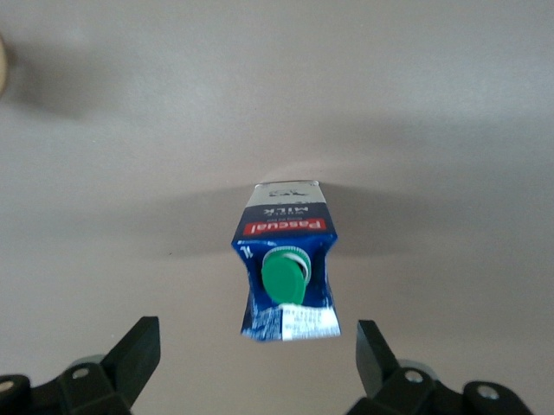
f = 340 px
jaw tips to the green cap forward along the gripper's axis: 1.8 inches
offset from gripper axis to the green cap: 0.6 inches to the right, 0.9 inches up
